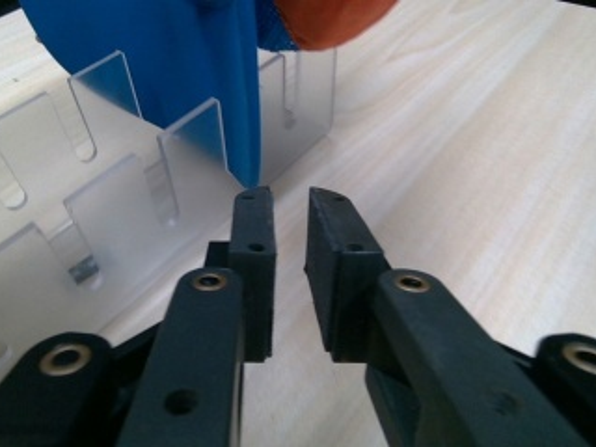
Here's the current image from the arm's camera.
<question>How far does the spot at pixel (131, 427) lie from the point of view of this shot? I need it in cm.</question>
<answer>4.6 cm</answer>
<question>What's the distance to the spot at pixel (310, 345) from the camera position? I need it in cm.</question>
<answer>16.3 cm</answer>
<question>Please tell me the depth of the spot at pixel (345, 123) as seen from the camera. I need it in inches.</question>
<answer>9.7 in</answer>
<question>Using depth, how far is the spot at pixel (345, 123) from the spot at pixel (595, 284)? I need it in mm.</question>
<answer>144 mm</answer>
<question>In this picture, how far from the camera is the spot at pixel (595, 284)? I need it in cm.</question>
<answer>17.9 cm</answer>
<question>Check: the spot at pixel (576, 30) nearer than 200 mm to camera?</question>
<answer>no</answer>
